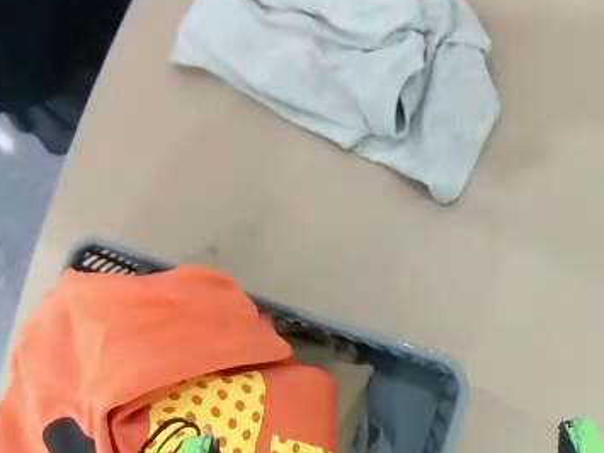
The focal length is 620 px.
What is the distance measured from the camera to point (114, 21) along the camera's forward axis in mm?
730

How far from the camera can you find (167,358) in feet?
1.003

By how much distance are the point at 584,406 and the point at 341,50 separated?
377mm

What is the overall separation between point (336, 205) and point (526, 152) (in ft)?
0.572

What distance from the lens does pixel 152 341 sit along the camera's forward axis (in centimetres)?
30.7

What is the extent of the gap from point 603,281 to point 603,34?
0.238 meters

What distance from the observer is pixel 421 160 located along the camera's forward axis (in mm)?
504

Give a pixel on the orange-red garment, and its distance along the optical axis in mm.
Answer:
[150, 372], 295 mm

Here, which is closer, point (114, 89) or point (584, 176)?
point (584, 176)

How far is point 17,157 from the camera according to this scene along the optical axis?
5.424ft

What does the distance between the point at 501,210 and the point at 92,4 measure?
1.719 ft

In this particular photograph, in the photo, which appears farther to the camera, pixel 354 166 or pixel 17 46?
pixel 17 46

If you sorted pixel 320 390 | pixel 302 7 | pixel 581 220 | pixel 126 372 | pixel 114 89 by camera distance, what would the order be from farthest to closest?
1. pixel 114 89
2. pixel 302 7
3. pixel 581 220
4. pixel 320 390
5. pixel 126 372

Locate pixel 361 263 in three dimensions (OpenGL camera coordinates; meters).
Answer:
(0.050, -0.031, -0.524)

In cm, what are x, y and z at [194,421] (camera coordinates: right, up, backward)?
(-5.9, -10.3, -31.6)

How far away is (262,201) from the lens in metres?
0.552

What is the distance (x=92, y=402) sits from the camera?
0.931ft

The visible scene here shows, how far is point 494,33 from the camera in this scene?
1.774 ft
